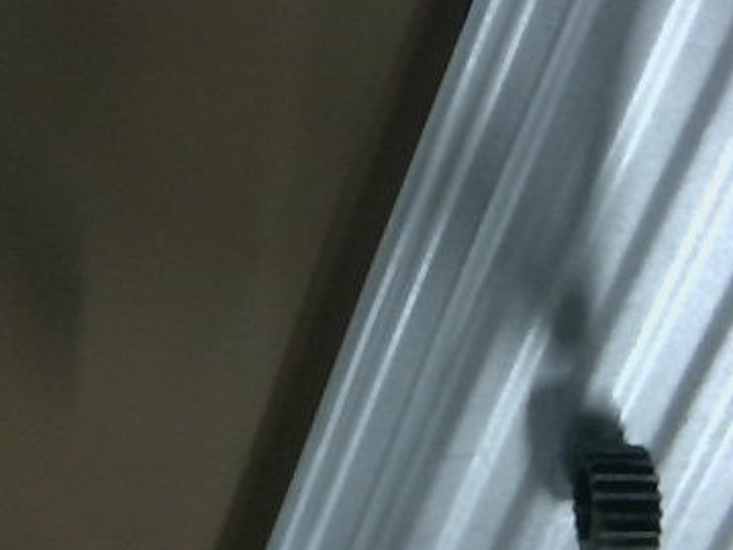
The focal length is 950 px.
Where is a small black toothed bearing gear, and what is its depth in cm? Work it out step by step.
Location: (617, 491)
Endpoints: (574, 503), (660, 503)
Size in pixels = 660 - 574 = 86 px
Physical size ≈ 1.6 cm
Distance = focal length × physical size / size in pixels = 950 × 1.6 / 86 = 17.7 cm
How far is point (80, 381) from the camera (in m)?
0.195
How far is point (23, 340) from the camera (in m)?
0.193
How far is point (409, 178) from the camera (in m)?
0.177
